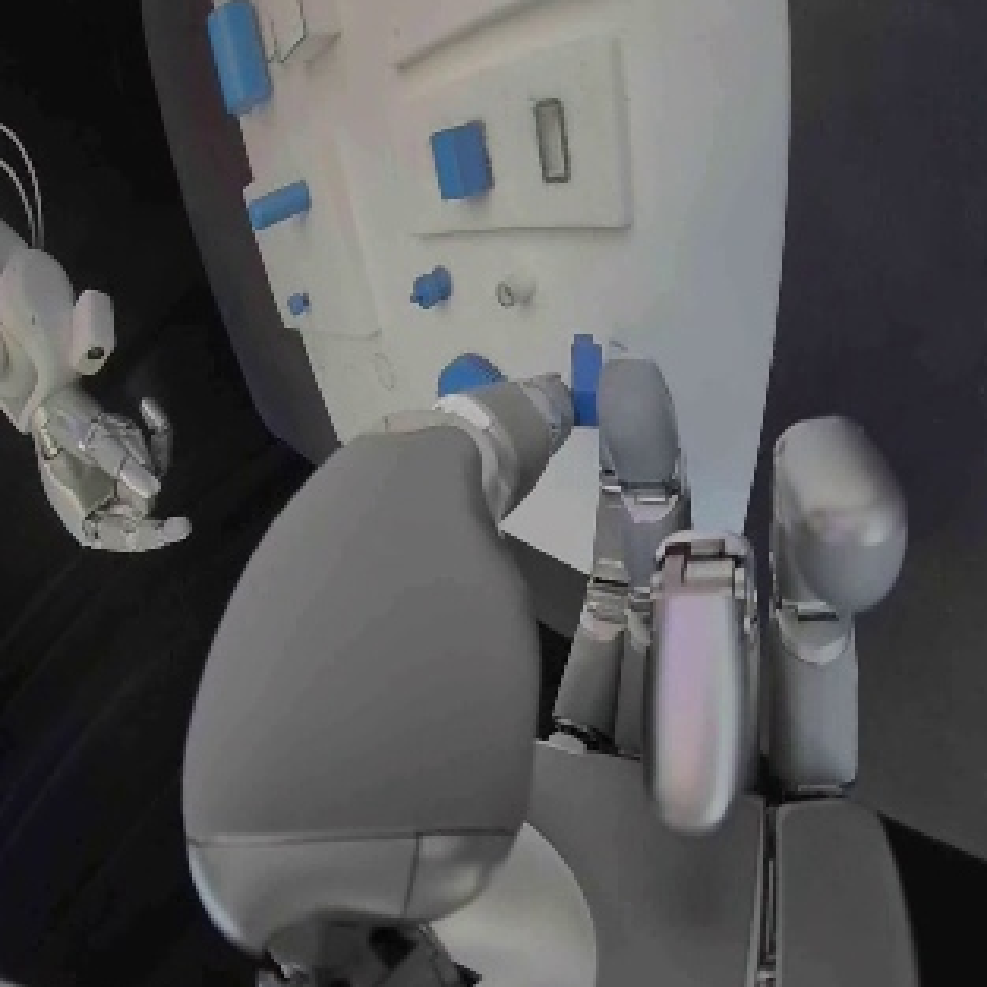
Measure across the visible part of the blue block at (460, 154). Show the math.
Physical span ≈ 2.2 cm
Edge pixels: (457, 129), (467, 198)
Span in pixels = √((467 - 457)² + (198 - 129)²) = 70 px
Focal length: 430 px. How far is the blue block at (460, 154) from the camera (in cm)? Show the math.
Depth = focal length · physical span / span in pixels = 430 · 2.2 / 70 = 13.5 cm
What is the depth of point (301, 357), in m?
0.383
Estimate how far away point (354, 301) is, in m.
0.248
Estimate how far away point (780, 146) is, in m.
0.096
